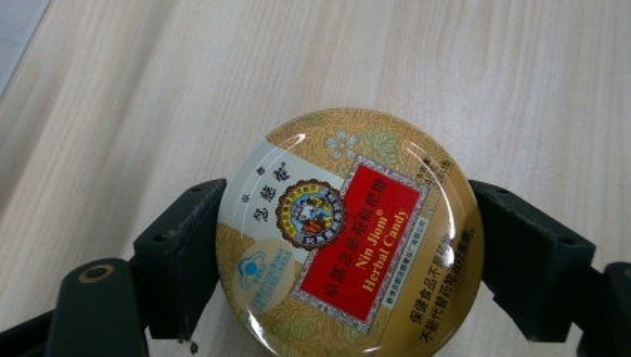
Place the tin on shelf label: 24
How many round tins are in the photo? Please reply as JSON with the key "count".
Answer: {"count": 1}
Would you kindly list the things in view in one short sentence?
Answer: In view are a round candy tin, two black gripper jaws and a pale wood-grain surface.
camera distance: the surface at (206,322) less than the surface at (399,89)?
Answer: yes
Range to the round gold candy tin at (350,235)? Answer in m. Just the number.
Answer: 0.085
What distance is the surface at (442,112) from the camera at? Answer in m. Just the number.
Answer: 0.120
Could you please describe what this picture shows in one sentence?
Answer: A black robotic gripper is positioned with its two jaws on either side of a round gold tin of Nin Jiom Herbal Candy, above a pale wood-grain surface.
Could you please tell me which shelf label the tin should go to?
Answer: The tin should go to shelf label 24.
